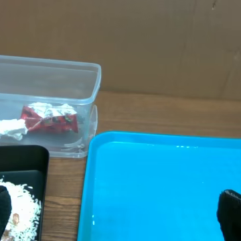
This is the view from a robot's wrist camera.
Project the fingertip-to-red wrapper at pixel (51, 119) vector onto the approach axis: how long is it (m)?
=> approximately 0.240 metres
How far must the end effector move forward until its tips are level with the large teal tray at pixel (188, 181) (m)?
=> approximately 0.193 metres
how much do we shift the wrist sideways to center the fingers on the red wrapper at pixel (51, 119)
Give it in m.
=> 0.101 metres left
